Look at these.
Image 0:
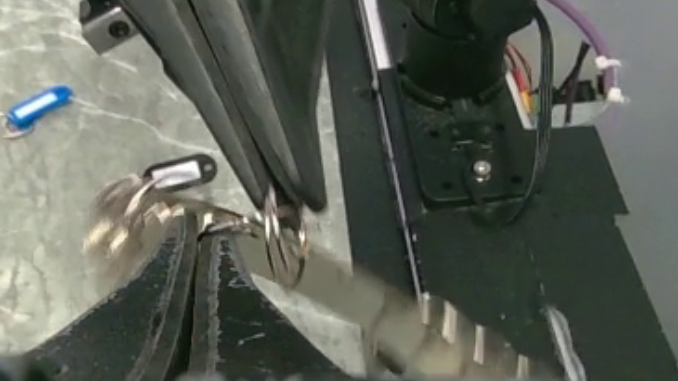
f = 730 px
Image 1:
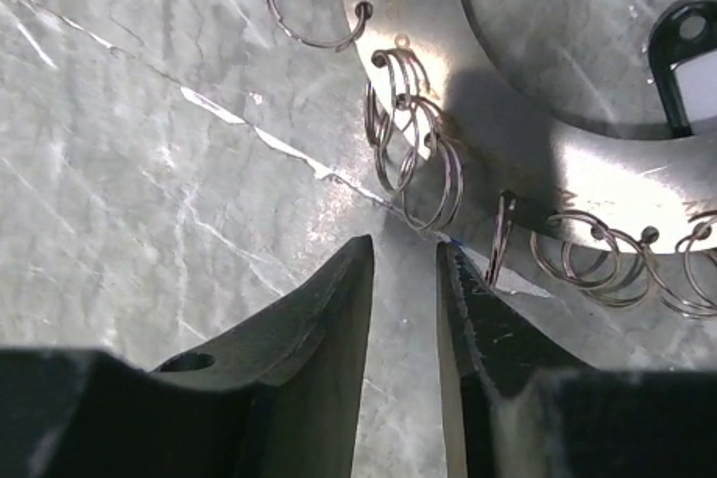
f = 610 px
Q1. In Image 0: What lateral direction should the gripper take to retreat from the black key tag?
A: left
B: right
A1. B

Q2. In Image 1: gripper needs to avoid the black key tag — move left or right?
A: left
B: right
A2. A

